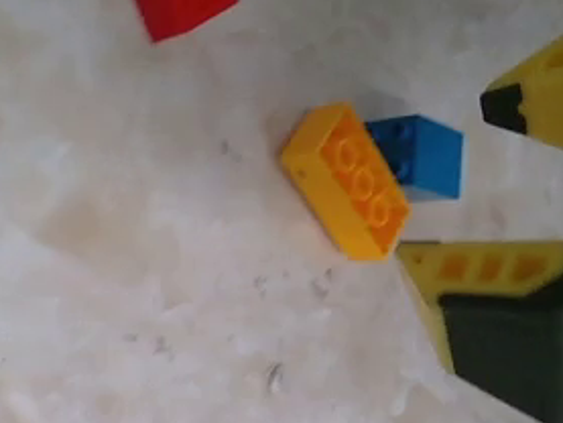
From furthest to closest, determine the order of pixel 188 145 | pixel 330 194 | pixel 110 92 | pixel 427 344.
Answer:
pixel 427 344 → pixel 330 194 → pixel 188 145 → pixel 110 92

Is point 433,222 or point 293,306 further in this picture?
point 433,222

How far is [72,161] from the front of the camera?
0.862ft

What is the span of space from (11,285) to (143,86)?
0.289 ft

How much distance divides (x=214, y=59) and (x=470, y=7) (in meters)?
0.203

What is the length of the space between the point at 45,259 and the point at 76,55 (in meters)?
0.069

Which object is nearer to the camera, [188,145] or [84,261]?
[84,261]

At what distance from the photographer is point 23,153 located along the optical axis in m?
0.249

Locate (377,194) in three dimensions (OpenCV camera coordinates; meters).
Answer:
(0.040, -0.007, 0.354)

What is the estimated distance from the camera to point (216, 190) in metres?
0.312

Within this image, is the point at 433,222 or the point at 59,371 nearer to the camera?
the point at 59,371

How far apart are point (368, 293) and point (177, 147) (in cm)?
13.1

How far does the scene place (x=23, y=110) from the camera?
250mm

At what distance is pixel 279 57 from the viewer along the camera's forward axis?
0.342 meters

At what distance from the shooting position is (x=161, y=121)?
293 millimetres

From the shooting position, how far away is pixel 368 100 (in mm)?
389

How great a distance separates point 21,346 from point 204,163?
10.2 centimetres

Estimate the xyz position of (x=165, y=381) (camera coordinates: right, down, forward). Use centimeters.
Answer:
(-4.3, 6.2, 28.8)

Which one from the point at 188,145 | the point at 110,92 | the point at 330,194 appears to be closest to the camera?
the point at 110,92

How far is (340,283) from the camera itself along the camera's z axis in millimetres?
366

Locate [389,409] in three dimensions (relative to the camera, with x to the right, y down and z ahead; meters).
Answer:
(0.052, 0.097, 0.392)

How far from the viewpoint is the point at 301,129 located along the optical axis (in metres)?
0.340

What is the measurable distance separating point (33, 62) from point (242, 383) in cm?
14.8
